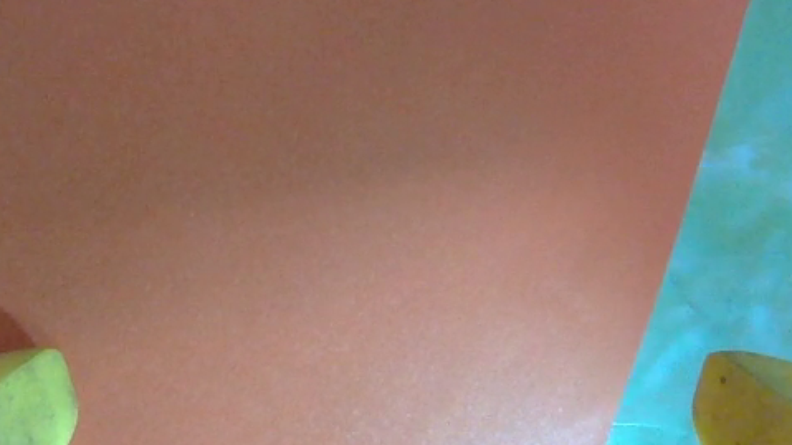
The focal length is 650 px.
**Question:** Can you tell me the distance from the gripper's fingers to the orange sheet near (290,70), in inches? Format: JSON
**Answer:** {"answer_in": 1.7}

